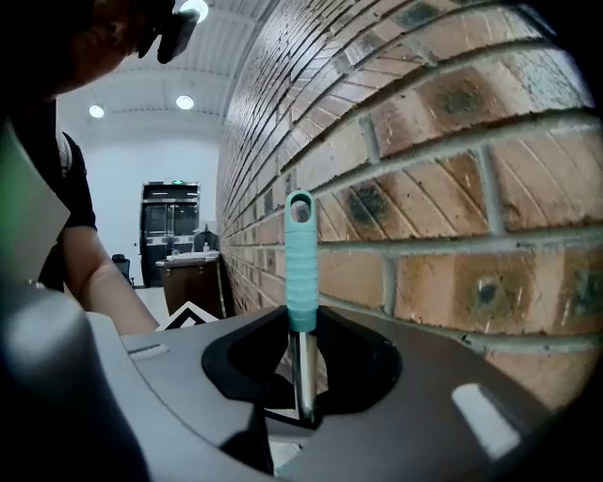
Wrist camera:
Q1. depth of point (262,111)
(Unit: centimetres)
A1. I'd say 33.0 centimetres.

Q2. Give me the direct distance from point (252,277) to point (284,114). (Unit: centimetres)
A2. It's about 43.3 centimetres.

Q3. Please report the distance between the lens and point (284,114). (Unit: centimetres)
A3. Roughly 22.1 centimetres from the viewpoint.

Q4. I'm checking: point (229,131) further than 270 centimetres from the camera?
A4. No.

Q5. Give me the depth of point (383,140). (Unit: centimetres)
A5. It's about 9.0 centimetres away.

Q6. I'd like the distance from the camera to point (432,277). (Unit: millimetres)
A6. Maybe 70 millimetres.

